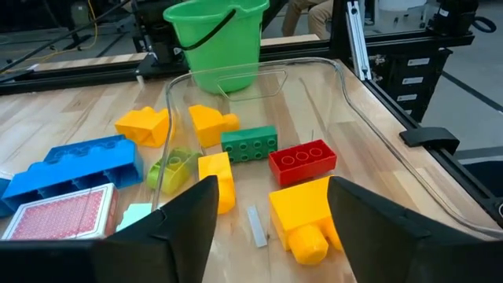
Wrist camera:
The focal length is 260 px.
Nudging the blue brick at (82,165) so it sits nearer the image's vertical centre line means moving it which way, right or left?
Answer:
right
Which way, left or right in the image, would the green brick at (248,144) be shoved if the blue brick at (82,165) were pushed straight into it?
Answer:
right
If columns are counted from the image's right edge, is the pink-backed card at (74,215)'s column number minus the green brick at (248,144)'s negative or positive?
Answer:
positive
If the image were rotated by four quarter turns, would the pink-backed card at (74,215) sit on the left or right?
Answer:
left
